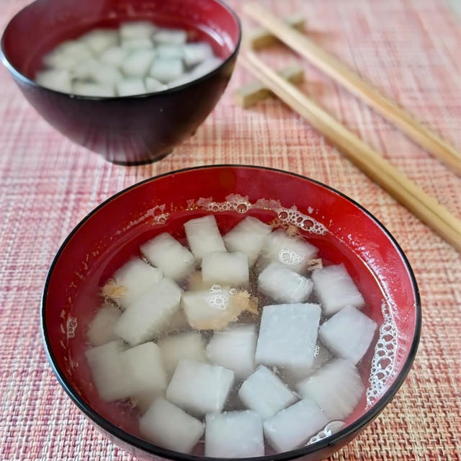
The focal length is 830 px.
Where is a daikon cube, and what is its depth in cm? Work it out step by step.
Position in the image: (334, 388)
Edges: (297, 388), (364, 388)
Size in pixels = 364 - 297 = 67 px
Real size ~ 2.3 cm
Distance = focal length * real size / size in pixels = 830 * 2.3 / 67 = 28.5 cm
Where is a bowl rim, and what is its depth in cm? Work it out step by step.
Position in the image: (268, 457)
Edges: (43, 342), (418, 345)
Size in pixels = sqrt((418 - 43)**2 + (345 - 342)**2) = 375 px
Real size ~ 10.9 cm
Distance = focal length * real size / size in pixels = 830 * 10.9 / 375 = 24.1 cm
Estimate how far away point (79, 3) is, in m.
0.415
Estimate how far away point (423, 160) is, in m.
0.396
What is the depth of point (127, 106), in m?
0.336
